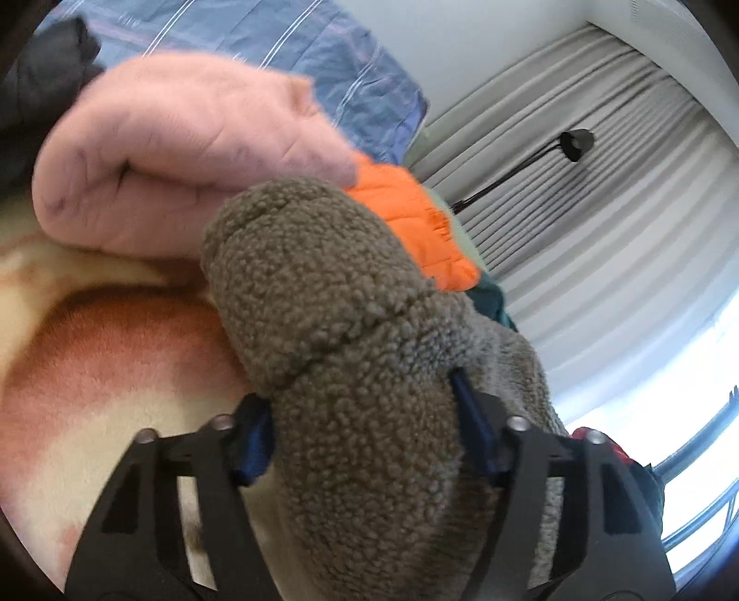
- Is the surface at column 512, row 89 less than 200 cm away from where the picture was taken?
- Yep
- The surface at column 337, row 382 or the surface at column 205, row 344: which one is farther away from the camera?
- Seen from the camera, of the surface at column 337, row 382 and the surface at column 205, row 344 the further one is the surface at column 205, row 344.
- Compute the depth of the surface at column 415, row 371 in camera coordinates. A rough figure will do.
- The range from the camera to the surface at column 415, row 371 is 8 cm.
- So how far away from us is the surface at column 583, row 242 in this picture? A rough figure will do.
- The depth at the surface at column 583, row 242 is 91 cm.
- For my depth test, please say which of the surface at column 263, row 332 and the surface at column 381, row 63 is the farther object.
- Ranking the surface at column 263, row 332 and the surface at column 381, row 63 by depth, the farther comes out as the surface at column 381, row 63.
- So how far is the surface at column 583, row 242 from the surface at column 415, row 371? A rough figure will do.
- A string stretched from the surface at column 583, row 242 to the surface at column 415, row 371 would measure 122 cm.
